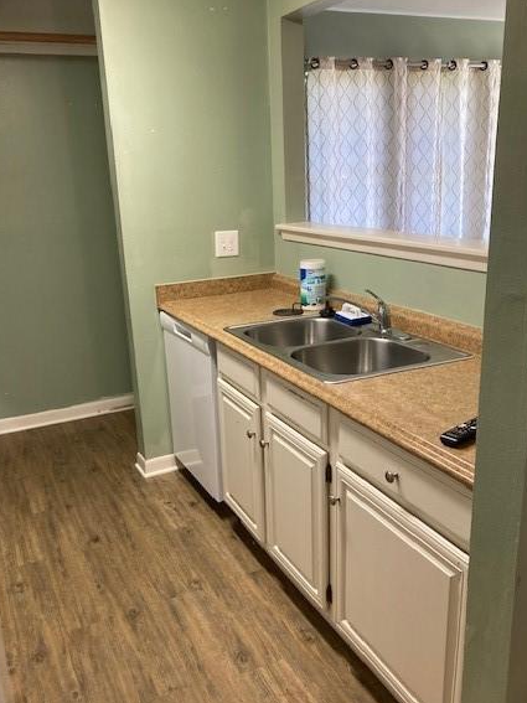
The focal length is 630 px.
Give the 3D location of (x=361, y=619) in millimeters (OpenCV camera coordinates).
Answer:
(272, 743, 1734)

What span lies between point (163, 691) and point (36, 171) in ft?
9.22

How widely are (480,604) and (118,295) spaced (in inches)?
124

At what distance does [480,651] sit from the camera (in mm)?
1154

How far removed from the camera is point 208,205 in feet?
9.69

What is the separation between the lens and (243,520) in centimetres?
244

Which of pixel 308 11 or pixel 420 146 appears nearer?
pixel 308 11

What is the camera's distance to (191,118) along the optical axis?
9.27ft

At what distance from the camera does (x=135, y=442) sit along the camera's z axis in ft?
11.6

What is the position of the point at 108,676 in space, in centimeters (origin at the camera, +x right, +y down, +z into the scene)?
(-47, 99, 191)

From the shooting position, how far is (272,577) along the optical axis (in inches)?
91.6

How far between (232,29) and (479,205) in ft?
6.83

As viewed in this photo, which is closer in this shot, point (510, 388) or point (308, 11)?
point (510, 388)

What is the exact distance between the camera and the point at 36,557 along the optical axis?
8.24ft

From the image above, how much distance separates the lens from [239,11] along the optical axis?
9.16 ft

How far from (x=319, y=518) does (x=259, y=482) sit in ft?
1.39

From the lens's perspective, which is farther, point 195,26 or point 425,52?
point 425,52

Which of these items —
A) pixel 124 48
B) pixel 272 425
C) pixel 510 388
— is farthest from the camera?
pixel 124 48

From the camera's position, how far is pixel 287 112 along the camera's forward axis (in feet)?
9.44

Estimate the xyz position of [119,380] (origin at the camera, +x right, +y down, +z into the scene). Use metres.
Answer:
(-0.92, 0.18, 4.00)

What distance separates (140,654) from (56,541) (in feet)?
2.65

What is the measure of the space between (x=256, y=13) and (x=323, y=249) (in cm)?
112

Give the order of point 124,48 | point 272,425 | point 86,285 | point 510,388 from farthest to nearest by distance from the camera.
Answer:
point 86,285 → point 124,48 → point 272,425 → point 510,388
